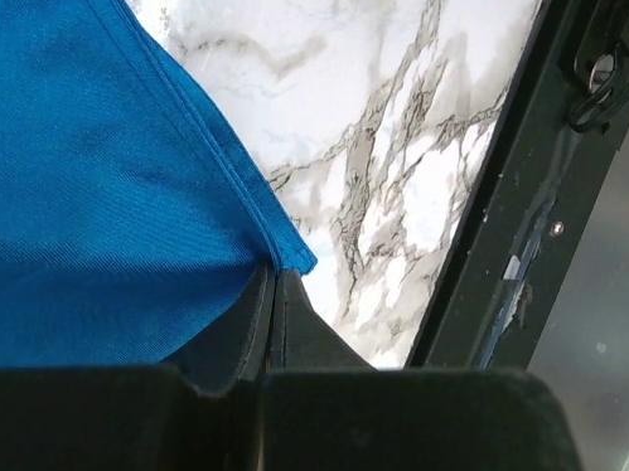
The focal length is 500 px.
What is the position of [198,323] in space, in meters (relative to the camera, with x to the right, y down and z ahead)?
(-0.035, 0.027, 0.151)

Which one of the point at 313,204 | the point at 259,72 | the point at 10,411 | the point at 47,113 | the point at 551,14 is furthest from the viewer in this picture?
the point at 551,14

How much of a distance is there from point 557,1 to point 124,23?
24.5 centimetres

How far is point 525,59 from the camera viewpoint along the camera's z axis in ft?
0.863

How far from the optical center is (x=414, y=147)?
0.753 feet

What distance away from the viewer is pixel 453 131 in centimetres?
24.3

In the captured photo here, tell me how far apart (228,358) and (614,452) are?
68.3 cm

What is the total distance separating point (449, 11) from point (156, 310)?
0.176 m

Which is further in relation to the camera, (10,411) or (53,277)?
(53,277)

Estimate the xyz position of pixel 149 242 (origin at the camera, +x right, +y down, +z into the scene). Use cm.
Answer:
(-4.8, 0.2, 14.1)

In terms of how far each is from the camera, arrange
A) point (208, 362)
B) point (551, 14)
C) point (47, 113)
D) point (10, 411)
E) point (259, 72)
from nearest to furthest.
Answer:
point (10, 411) → point (208, 362) → point (47, 113) → point (259, 72) → point (551, 14)

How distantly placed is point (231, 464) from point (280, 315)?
1.73 inches

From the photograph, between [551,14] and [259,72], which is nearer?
[259,72]

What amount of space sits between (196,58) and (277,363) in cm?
11.3

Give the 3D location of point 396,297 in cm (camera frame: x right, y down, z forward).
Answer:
(4.2, 3.2, 25.6)

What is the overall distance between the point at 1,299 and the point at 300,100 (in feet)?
0.386

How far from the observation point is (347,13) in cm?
18.4

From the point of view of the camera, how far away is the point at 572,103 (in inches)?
11.98

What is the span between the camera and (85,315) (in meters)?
0.144

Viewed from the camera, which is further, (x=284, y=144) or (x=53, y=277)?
(x=284, y=144)

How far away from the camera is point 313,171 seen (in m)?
0.198

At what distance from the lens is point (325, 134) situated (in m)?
0.196

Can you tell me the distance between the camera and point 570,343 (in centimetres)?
41.2
